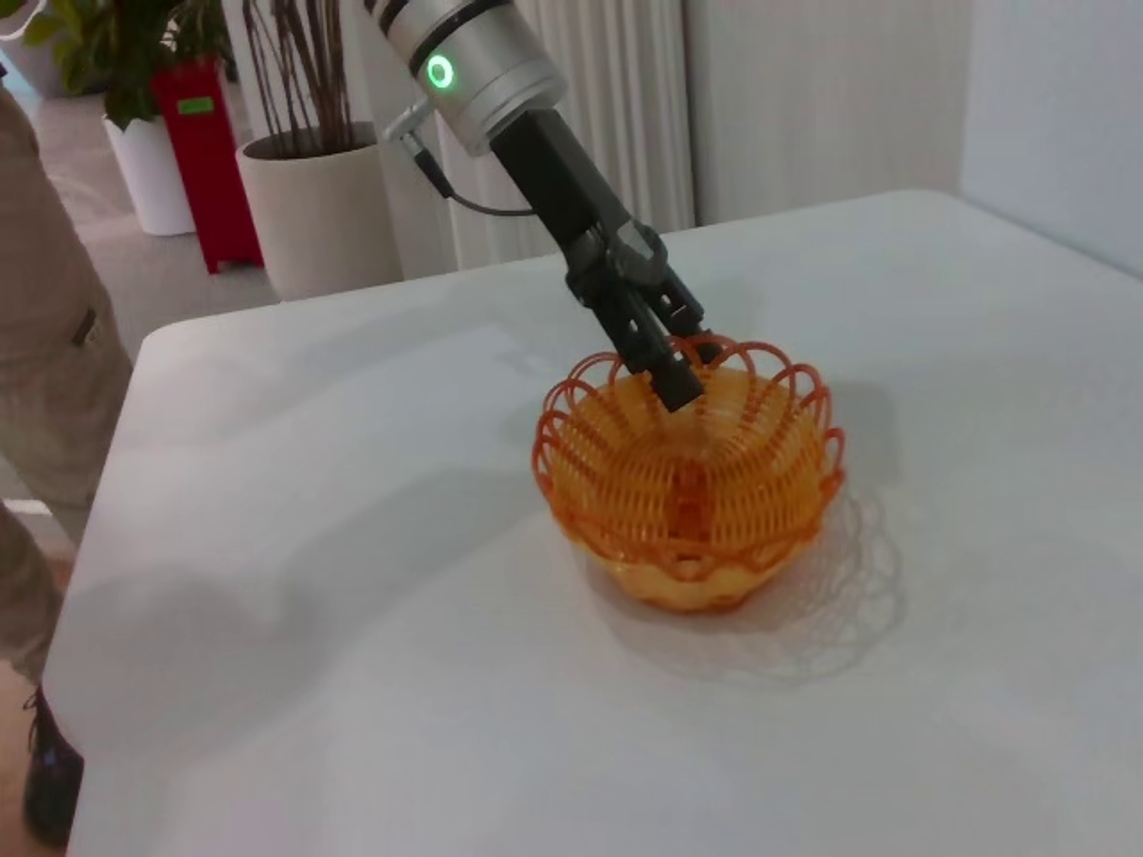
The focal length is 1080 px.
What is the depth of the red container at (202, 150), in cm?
268.7
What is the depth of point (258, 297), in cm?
262.1
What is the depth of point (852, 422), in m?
0.520
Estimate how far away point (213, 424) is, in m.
0.599
